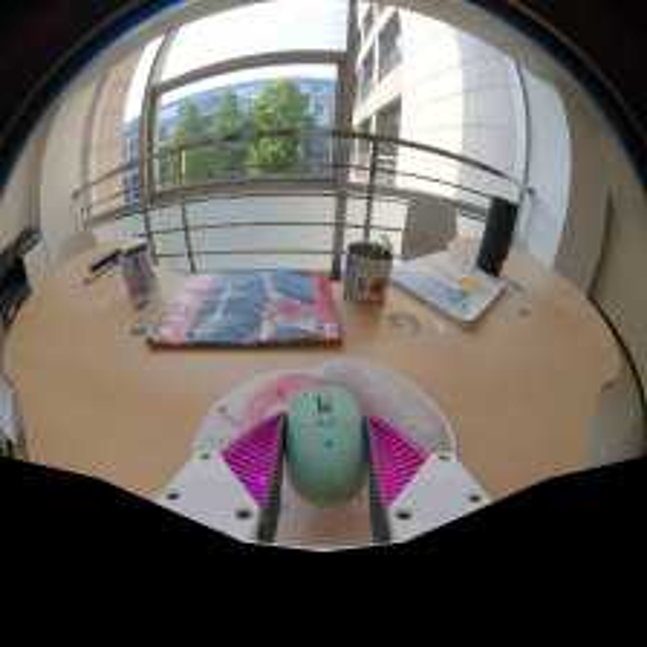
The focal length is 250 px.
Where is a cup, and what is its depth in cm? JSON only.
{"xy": [368, 267], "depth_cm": 35.6}
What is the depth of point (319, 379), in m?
0.272
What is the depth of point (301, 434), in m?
0.131
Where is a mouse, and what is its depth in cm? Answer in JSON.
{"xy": [327, 452], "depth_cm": 12.3}
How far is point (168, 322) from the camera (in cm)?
33.6
